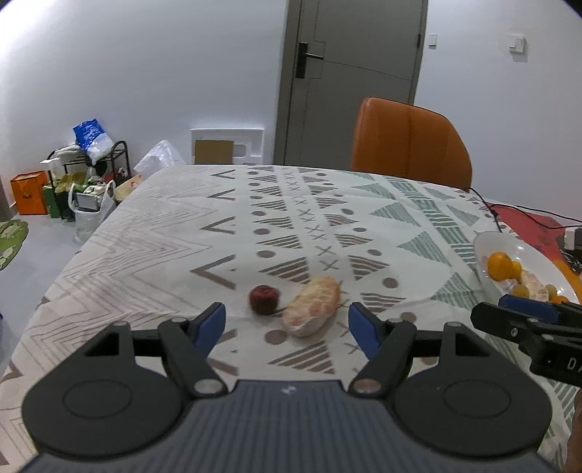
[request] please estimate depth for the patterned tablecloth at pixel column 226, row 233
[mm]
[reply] About 305 mm.
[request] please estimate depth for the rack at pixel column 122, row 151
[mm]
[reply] About 1426 mm.
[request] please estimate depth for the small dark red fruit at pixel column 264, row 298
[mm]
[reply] About 216 mm.
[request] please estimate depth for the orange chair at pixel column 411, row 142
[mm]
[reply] About 763 mm.
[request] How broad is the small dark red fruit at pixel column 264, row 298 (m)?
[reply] About 0.025 m.
